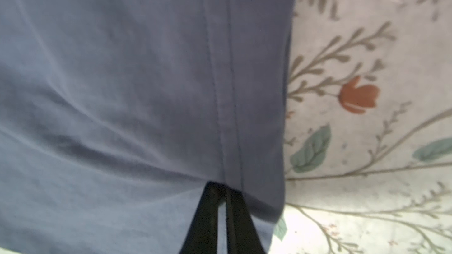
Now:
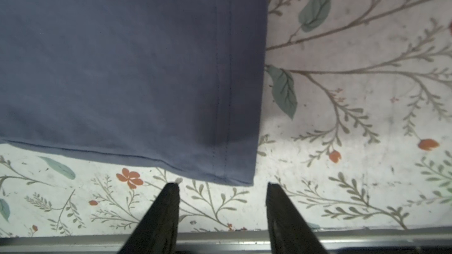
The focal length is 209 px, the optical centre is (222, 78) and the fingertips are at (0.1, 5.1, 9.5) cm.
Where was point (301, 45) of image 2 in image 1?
[292, 183]
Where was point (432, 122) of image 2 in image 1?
out of view
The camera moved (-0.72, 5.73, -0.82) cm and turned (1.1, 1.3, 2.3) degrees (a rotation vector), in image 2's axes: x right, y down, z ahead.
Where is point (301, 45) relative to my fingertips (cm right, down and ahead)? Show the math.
Match in image 1: (292, 183)
Lens distortion: small
With the camera's turn undone = (292, 183) rotated by (-1.1, -1.3, -2.3) degrees = (292, 184)
Parallax in y = 184 - 45 = 139 px
Pixels from centre = 184 - 78 = 106 px
Depth = (focal length * move down - pixels from centre * move ahead) / parallax = (209 * 5.73 - 106 * (-0.82)) / 139 = (1197.57 - (-86.92)) / 139 = 1284.49 / 139 = 9.2 cm
Right of the camera = (x - centre x) * depth / focal length = (301 - 222) * 9.2 / 209 = 3.5 cm
Down from the camera = (y - centre y) * depth / focal length = (45 - 78) * 9.2 / 209 = -1.5 cm
Offset = (right, down, depth) - fingertips = (3.5, -1.5, 9.2) - (0.1, 5.1, 9.5) = (3.4, -6.6, -0.3) cm
Between the fingers? no
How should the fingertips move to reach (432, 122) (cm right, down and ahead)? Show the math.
Match in image 1: out of view, so can't triangulate
Estimated depth ~ 10.2 cm
Right of the camera ~ 10.3 cm
Down from the camera ~ 2.0 cm
Offset = (right, down, depth) - fingertips = (10.3, 2.0, 10.2) - (0.1, 5.1, 9.5) = (10.2, -3.1, 0.7) cm
Between the fingers? no
